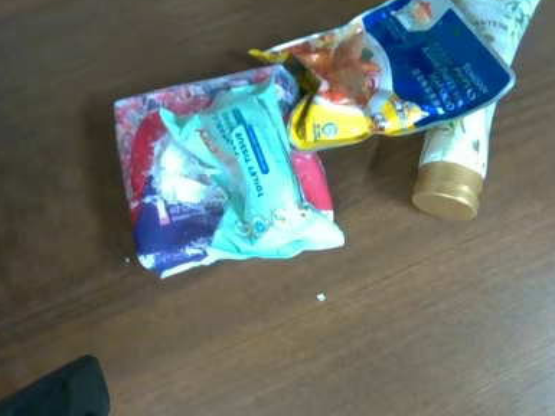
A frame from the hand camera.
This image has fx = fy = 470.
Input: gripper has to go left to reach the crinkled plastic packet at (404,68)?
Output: No
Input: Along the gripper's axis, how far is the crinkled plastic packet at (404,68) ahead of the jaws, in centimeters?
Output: 29.2 cm
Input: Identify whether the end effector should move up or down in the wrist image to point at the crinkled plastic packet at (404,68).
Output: Up
